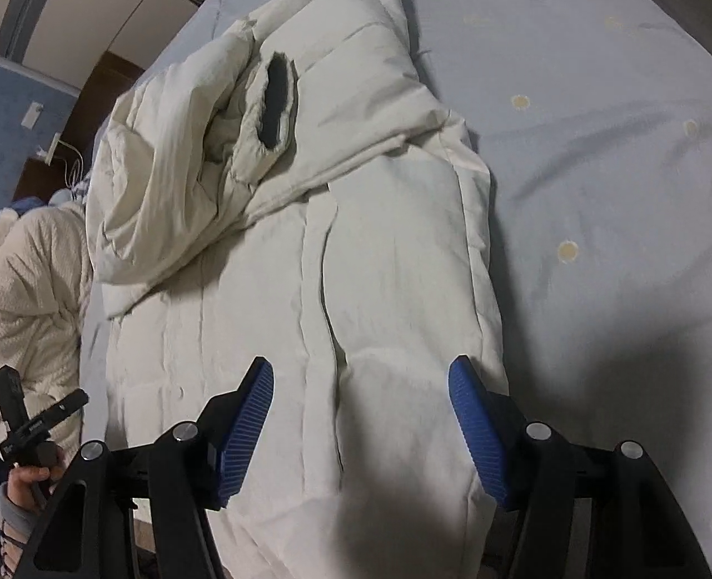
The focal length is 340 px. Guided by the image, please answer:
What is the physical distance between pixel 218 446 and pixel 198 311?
0.852 feet

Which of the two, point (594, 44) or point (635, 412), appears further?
point (594, 44)

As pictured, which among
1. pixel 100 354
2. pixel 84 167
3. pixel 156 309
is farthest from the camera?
pixel 84 167

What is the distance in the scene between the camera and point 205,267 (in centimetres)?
30.6

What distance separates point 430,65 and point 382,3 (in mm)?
85

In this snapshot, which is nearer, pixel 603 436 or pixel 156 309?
pixel 603 436

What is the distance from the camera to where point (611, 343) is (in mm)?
133

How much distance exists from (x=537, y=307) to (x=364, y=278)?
3.65 inches

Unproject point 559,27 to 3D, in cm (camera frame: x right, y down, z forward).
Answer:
(16.0, -20.6, 17.4)

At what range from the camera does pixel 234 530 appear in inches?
7.92

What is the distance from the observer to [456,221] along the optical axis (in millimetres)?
164

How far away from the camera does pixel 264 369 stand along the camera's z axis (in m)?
0.11

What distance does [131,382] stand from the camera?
35.5cm

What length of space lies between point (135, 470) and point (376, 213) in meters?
0.17

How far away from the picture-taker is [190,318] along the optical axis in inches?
12.41

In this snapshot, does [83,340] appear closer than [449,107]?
No

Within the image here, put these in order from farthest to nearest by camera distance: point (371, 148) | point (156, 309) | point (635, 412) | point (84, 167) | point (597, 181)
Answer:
point (84, 167) → point (156, 309) → point (371, 148) → point (597, 181) → point (635, 412)

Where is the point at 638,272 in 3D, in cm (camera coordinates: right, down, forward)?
(14.4, -0.8, 13.1)

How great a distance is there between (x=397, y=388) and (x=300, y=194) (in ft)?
0.51

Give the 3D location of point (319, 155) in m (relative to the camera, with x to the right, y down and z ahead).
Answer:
(-0.024, -0.088, 0.212)

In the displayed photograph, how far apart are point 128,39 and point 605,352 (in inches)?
79.27

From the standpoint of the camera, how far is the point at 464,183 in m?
0.18

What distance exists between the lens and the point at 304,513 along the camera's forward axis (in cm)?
15.5
